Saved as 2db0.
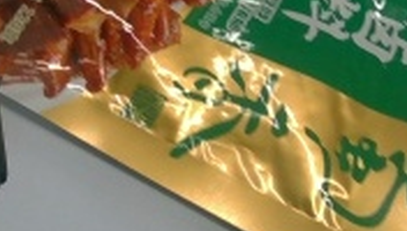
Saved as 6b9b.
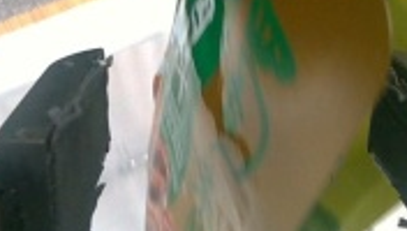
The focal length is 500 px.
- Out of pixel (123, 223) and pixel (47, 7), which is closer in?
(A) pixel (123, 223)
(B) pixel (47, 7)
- (A)
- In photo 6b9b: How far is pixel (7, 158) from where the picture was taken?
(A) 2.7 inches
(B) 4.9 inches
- (A)
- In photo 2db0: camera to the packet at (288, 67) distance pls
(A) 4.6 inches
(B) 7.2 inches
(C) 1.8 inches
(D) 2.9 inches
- (B)
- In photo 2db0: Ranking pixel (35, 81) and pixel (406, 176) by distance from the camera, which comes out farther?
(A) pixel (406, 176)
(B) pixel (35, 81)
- (B)
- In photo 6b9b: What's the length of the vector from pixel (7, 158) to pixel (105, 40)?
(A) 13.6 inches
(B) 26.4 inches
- (A)
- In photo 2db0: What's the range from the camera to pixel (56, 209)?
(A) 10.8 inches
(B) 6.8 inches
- (B)
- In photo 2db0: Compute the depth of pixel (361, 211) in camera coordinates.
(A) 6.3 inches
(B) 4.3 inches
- (A)
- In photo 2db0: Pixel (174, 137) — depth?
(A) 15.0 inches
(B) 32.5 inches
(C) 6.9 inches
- (C)
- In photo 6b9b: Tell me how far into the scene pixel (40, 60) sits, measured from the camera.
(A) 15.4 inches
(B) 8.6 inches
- (A)
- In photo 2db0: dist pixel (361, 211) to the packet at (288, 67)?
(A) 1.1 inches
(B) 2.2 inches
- (B)
